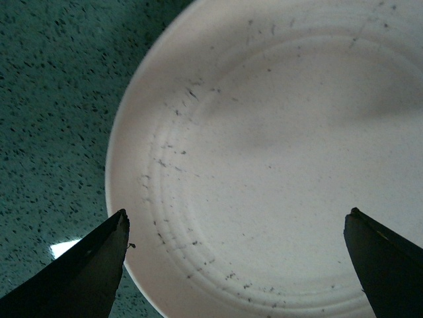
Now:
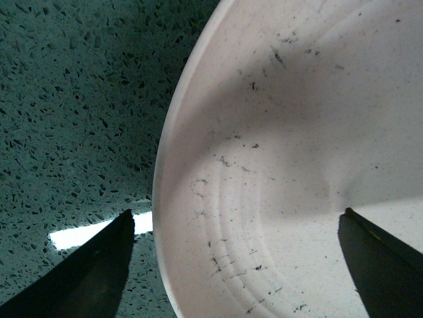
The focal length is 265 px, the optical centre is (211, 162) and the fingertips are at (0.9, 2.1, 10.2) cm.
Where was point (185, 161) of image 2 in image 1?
[131, 162]
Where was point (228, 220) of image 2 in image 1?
[169, 206]
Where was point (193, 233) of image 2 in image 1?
[141, 213]
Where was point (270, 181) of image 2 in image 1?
[196, 177]
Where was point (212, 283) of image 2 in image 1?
[158, 252]
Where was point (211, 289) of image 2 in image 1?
[157, 256]
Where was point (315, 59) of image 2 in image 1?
[218, 94]
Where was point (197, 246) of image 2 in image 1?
[144, 223]
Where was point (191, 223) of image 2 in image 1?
[139, 206]
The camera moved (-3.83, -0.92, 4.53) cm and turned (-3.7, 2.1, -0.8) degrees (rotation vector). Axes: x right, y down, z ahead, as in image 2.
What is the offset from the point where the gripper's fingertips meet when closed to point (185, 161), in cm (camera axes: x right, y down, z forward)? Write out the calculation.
Match in image 1: (131, 162)
Lens distortion: small
With the camera's turn undone = (131, 162) rotated by (3.7, -2.1, 0.8) degrees = (120, 144)
Shift in x = 120 - 185 = -65 px
Pixels from centre = 120 - 211 = -91 px
Depth = (focal length * move right - pixels from centre * move ahead) / shift = (265 * (-3.83) - (-91) * 4.53) / (-65) = (-1014.95 - (-412.23)) / (-65) = -602.72 / (-65) = 9.3 cm
Right of the camera = (x - centre x) * depth / focal length = (185 - 211) * 9.3 / 265 = -0.9 cm
Down from the camera = (y - centre y) * depth / focal length = (161 - 162) * 9.3 / 265 = 0.0 cm
Offset = (right, down, depth) - fingertips = (-0.9, 0.0, 9.3) - (0.9, 2.1, 10.2) = (-1.8, -2.1, -0.9) cm
Is that point where the fingertips would close? no
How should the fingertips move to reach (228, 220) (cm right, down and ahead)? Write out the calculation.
Match in image 1: (169, 206)
Lens distortion: small
With the camera's turn undone = (169, 206) rotated by (3.7, -2.1, 0.8) degrees = (159, 188)
Shift in x = 159 - 228 = -69 px
Pixels from centre = 159 - 211 = -52 px
Depth = (focal length * move right - pixels from centre * move ahead) / shift = (265 * (-3.83) - (-52) * 4.53) / (-69) = (-1014.95 - (-235.56)) / (-69) = -779.39 / (-69) = 11.3 cm
Right of the camera = (x - centre x) * depth / focal length = (228 - 211) * 11.3 / 265 = 0.7 cm
Down from the camera = (y - centre y) * depth / focal length = (220 - 162) * 11.3 / 265 = 2.5 cm
Offset = (right, down, depth) - fingertips = (0.7, 2.5, 11.3) - (0.9, 2.1, 10.2) = (-0.2, 0.4, 1.1) cm
Is that point where the fingertips would close? maybe
